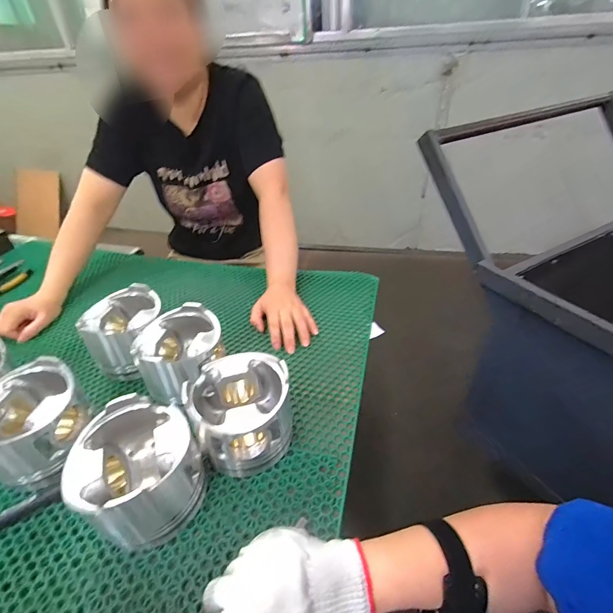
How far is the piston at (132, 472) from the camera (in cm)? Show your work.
Endpoints: (186, 417), (93, 528)
True size: about 14.9 cm
Size in the image = sqrt((186 - 93)^2 + (528 - 417)^2) = 145 px
Focal length: about 340 px
Distance from the camera = focal length * true size / size in the image = 340 * 14.9 / 145 = 34.9 cm
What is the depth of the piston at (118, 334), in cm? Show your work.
Endpoints: (130, 284), (130, 380)
True size: about 15.2 cm
Size in the image = 380 - 284 = 96 px
Distance from the camera = focal length * true size / size in the image = 340 * 15.2 / 96 = 53.8 cm
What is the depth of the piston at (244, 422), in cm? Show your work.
Endpoints: (239, 352), (239, 477)
True size: about 14.8 cm
Size in the image = 477 - 352 = 125 px
Distance from the camera = focal length * true size / size in the image = 340 * 14.8 / 125 = 40.3 cm
